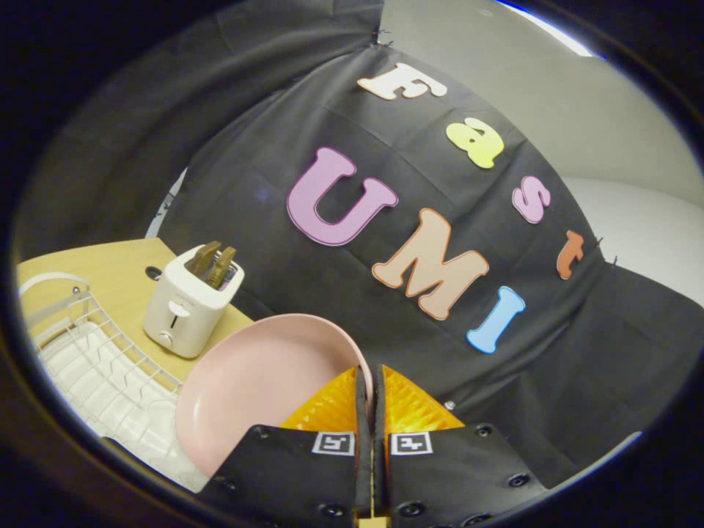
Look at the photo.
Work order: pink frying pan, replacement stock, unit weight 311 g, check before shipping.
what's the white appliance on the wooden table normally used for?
Toasting bread
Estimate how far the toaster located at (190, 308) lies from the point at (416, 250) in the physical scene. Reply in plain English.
About 63.2 cm, straight-line.
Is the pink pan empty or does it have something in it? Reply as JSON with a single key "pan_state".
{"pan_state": "empty"}
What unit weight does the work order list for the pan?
311 g
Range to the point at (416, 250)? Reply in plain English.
73.0 cm, roughly.
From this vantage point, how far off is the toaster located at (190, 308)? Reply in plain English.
About 30.0 cm.
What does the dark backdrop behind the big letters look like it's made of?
It looks like black fabric, judging by the wrinkles and folds.
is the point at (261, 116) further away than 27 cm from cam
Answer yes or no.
yes
